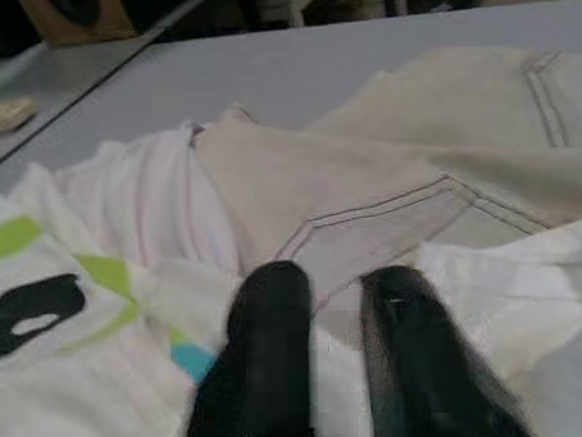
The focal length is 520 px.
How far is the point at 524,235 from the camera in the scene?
0.727ft

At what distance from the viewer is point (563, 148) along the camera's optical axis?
240 mm

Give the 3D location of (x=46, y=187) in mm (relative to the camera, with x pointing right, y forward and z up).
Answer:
(-178, 379, 22)

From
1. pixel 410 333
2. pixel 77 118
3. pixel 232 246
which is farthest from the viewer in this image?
pixel 77 118

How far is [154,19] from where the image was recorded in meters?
0.687

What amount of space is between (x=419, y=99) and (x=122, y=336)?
19.7cm

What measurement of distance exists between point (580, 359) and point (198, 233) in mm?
173

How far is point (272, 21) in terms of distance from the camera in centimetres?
93.2

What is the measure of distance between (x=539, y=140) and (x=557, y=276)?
0.094m

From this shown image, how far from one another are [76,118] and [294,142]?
335 millimetres

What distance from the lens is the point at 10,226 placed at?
1.139 ft

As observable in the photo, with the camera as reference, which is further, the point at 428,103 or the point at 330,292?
the point at 428,103

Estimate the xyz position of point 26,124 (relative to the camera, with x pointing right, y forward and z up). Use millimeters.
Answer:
(-284, 562, 100)

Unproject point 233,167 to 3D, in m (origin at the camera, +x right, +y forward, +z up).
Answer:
(-0.032, 0.291, 0.028)

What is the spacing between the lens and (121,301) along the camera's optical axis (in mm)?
241

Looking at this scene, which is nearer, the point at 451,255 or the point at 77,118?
the point at 451,255

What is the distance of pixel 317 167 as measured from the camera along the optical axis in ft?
0.907

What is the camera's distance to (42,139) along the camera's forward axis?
20.54 inches

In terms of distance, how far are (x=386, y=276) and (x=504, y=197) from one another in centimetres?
16.3

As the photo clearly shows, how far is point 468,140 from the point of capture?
261 millimetres

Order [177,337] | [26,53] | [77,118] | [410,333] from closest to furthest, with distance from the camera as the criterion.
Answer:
[410,333] < [177,337] < [77,118] < [26,53]

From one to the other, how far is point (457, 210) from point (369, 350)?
0.163 meters
